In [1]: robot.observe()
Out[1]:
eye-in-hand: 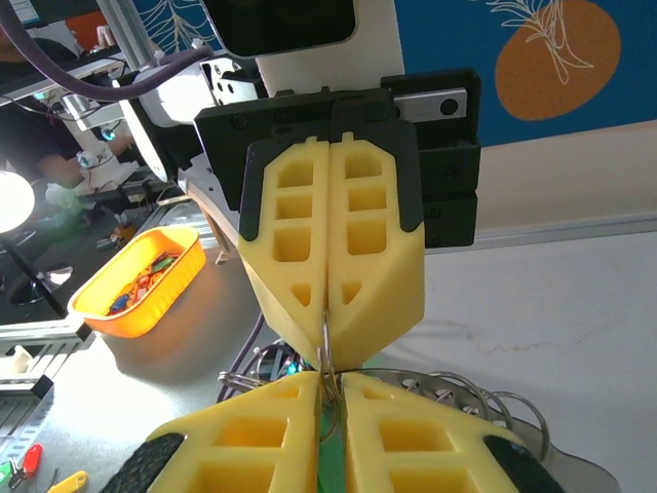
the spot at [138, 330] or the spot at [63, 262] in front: The spot at [138, 330]
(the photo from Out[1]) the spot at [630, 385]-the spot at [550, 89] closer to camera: The spot at [630, 385]
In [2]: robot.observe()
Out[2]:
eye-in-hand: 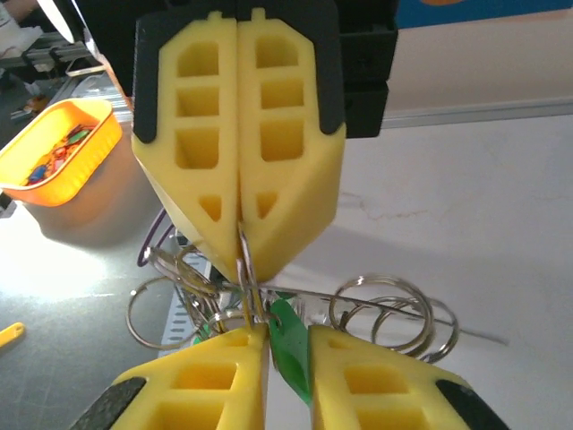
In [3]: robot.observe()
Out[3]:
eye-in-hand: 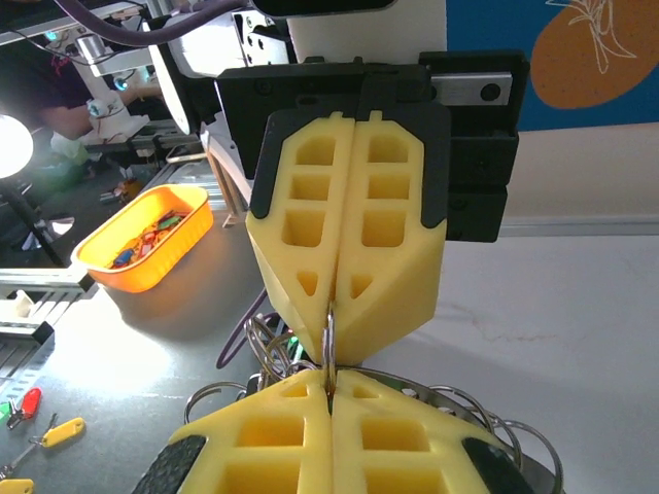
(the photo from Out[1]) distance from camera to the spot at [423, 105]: 0.14 m
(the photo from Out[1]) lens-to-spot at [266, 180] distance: 0.12 m
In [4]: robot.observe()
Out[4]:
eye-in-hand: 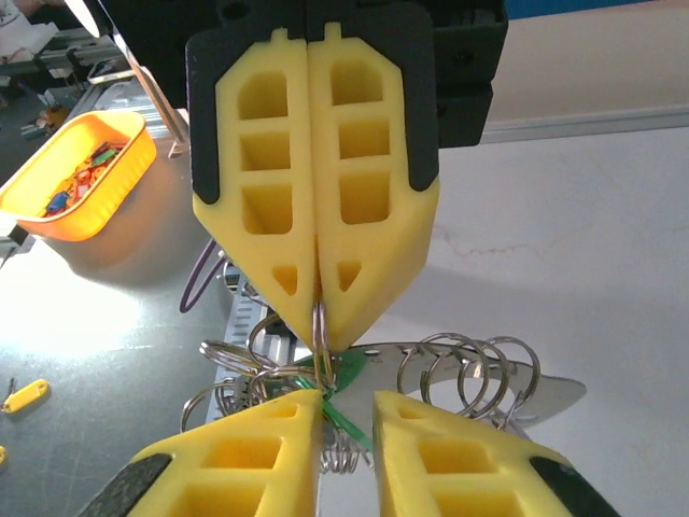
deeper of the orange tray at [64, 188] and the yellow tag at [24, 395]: The orange tray
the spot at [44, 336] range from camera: 0.54 m
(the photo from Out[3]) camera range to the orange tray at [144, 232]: 0.79 m
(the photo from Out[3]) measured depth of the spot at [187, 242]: 0.73 m
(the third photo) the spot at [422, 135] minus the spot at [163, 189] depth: -0.71 m
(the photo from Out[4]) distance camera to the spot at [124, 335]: 0.52 m
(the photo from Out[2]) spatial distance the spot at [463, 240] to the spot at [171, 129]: 0.48 m
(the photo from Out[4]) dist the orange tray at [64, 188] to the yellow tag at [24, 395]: 0.36 m
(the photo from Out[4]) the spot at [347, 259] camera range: 0.08 m
